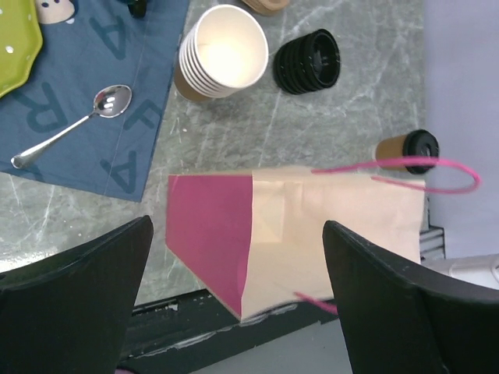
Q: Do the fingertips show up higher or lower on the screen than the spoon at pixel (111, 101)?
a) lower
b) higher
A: a
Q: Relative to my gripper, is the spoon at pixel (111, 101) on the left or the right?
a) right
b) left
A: b
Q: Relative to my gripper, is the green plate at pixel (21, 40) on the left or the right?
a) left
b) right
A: a
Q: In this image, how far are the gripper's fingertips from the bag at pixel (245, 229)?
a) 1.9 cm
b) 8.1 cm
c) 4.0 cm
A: b
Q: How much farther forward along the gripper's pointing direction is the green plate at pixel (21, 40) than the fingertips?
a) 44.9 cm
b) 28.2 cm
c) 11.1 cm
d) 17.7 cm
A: b
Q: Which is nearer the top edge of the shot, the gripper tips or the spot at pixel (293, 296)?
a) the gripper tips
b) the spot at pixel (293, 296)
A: a
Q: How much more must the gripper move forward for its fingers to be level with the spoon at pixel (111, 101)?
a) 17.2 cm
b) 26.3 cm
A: b
